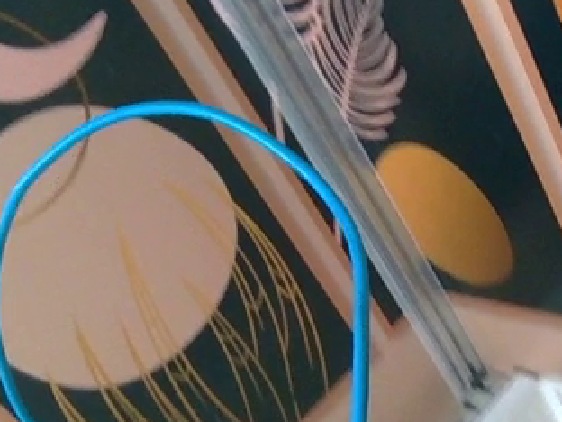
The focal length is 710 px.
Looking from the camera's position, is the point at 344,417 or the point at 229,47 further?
the point at 344,417

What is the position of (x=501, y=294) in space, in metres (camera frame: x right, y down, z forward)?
(0.231, 0.087, 0.724)

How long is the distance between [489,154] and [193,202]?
11.07 inches

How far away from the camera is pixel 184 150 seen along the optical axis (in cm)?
69.0

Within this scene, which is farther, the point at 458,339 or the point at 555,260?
the point at 458,339

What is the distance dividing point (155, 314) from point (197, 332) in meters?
0.047

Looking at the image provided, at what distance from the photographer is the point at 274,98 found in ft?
2.374

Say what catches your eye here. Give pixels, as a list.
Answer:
- blue cable (116,114)

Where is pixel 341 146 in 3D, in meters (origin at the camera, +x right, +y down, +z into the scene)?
(0.063, -0.065, 0.741)

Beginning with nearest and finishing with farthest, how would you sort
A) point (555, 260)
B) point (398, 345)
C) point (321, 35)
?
point (555, 260)
point (321, 35)
point (398, 345)

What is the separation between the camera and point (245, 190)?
0.724m

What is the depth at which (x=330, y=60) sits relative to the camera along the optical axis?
685 mm

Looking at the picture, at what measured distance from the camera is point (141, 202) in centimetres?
67.2

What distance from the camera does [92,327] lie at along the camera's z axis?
0.655 m

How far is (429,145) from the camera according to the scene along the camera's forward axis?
2.145 feet

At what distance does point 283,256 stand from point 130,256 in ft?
0.530

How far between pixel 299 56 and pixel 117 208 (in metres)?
0.227

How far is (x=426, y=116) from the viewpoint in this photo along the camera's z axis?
0.631 metres
